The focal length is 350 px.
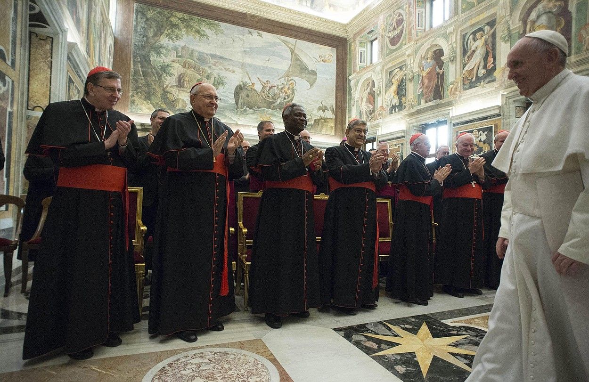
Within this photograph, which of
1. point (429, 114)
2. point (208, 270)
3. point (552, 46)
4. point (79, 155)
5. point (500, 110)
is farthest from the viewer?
point (429, 114)

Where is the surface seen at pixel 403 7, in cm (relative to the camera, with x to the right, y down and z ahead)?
(417, -701, 1327)

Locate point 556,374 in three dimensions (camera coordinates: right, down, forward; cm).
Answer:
(122, 85, 161)

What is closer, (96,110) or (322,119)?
(96,110)

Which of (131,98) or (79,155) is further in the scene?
(131,98)

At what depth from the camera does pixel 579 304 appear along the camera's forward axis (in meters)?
1.58

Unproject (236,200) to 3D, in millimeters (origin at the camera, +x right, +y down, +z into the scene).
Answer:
(-812, 132, 4875)

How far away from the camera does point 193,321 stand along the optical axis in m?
2.89

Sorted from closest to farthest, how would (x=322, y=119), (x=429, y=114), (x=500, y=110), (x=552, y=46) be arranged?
1. (x=552, y=46)
2. (x=500, y=110)
3. (x=429, y=114)
4. (x=322, y=119)

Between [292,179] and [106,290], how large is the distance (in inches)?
72.9

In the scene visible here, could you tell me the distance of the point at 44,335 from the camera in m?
2.41

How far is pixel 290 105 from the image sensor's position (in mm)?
3682

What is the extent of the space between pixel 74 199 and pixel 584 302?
3114 mm

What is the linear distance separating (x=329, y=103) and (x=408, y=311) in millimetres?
13616

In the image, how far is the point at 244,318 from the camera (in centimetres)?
346

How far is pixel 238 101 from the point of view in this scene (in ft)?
48.0

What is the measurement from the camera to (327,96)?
641 inches

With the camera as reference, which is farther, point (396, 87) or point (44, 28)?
point (396, 87)

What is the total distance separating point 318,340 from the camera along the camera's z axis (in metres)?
2.90

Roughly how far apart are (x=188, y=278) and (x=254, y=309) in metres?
0.76

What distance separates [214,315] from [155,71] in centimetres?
1243

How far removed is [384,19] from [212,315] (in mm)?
14744

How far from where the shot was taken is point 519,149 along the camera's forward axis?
6.26 feet
